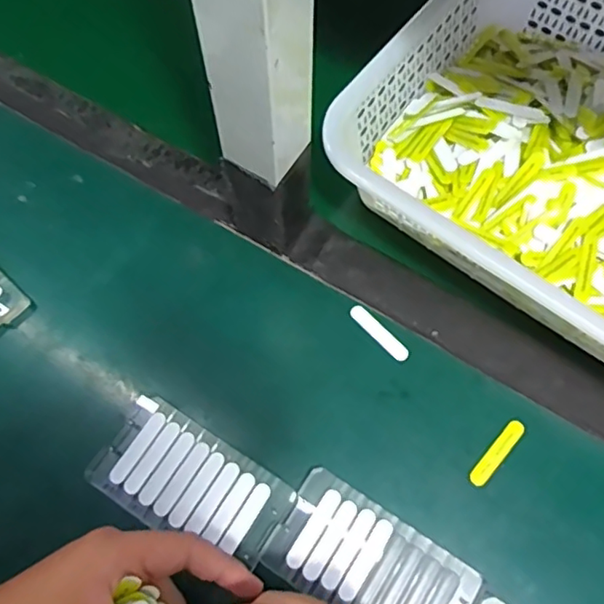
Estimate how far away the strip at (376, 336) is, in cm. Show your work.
Edge pixels: (351, 307), (407, 359)
Actual span ≈ 5.4 cm
Apparent span = sqrt((407 - 351)^2 + (359 - 307)^2) = 76 px
Focal length ≈ 580 px
Depth = focal length * actual span / apparent span = 580 * 5.4 / 76 = 41.2 cm
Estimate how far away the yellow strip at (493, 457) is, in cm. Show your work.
Edge pixels: (521, 422), (472, 485)
Actual span ≈ 5.2 cm
Apparent span = sqrt((521 - 472)^2 + (485 - 422)^2) = 80 px
Depth = focal length * actual span / apparent span = 580 * 5.2 / 80 = 37.7 cm
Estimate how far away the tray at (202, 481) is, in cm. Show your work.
Edge pixels: (98, 452), (258, 560)
Actual span ≈ 12.3 cm
Apparent span = sqrt((258 - 98)^2 + (560 - 452)^2) = 193 px
Depth = focal length * actual span / apparent span = 580 * 12.3 / 193 = 37.0 cm
